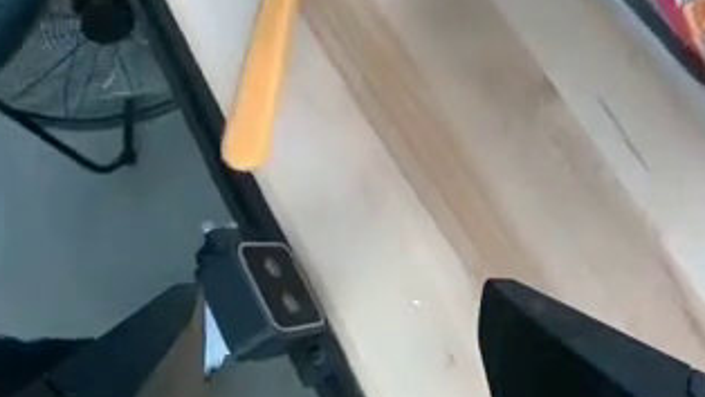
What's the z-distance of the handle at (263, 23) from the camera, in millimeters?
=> Its depth is about 288 mm.
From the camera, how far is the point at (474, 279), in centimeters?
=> Its depth is about 32.2 cm.
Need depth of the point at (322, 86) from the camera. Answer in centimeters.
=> Maybe 36.0 cm.
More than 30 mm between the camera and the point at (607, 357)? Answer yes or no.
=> yes
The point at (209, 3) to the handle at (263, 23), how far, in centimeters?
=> Just about 11.7 cm.
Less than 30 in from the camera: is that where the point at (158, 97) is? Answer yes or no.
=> no
